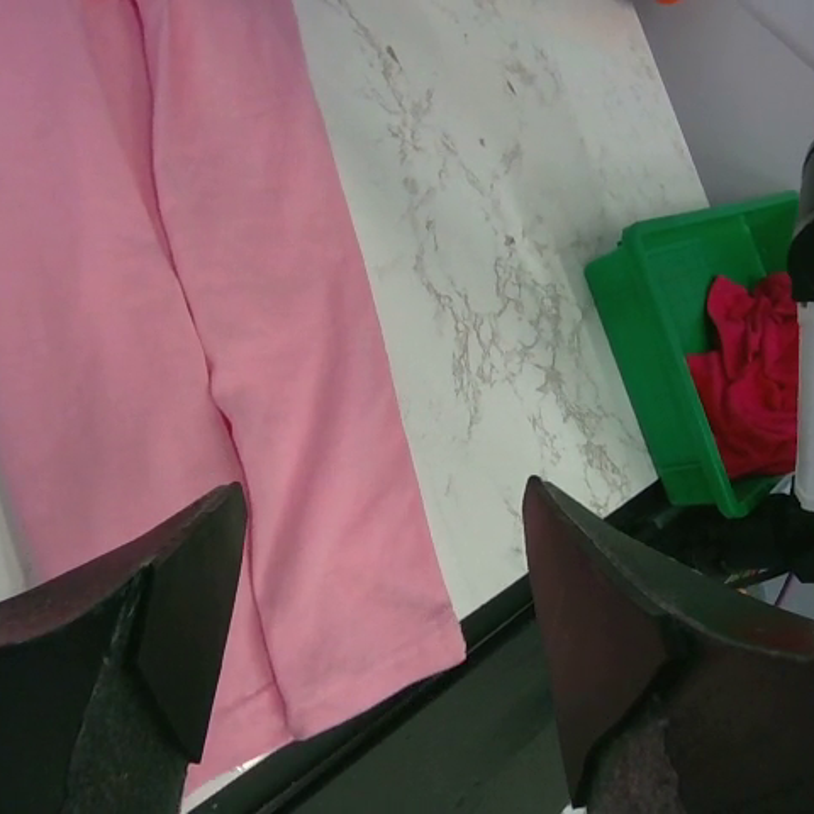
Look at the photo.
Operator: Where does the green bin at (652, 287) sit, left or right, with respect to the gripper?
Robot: right
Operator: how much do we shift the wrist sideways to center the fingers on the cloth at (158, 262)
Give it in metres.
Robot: That's 0.118 m left.
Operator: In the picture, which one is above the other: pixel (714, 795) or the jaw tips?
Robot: In the picture, the jaw tips are above pixel (714, 795).
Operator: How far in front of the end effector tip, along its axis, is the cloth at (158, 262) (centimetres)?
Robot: 20.1 cm from the fingertips.
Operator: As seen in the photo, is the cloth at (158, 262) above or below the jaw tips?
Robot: In the photo, the cloth at (158, 262) is above the jaw tips.
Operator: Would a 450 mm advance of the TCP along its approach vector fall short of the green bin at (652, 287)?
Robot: No.
